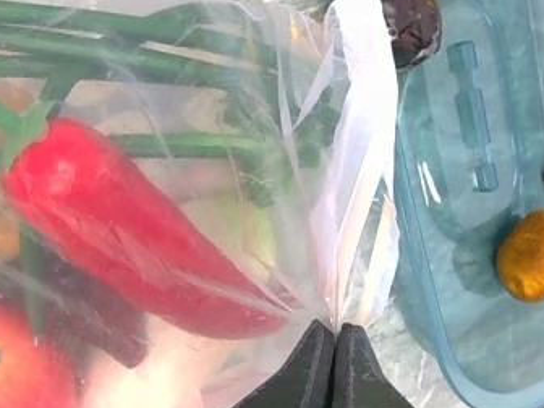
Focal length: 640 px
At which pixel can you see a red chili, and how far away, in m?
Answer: (119, 224), 0.307 m
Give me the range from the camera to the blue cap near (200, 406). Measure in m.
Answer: Not in this picture.
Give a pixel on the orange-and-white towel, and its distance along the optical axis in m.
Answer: Can't see any orange-and-white towel.
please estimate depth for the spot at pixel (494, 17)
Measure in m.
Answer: About 0.447 m.
